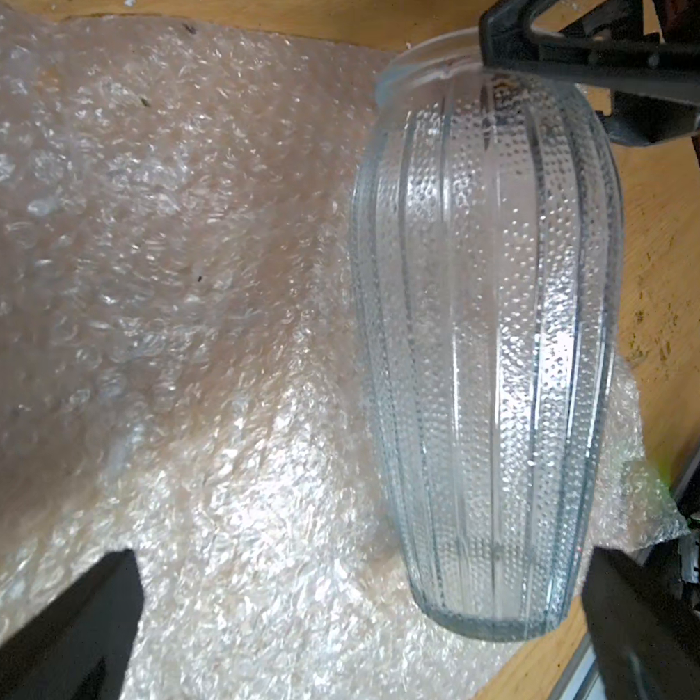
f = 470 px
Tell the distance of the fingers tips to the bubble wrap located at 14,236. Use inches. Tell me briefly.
Measured from the fingertips, the bubble wrap located at 14,236 is 5.4 in away.
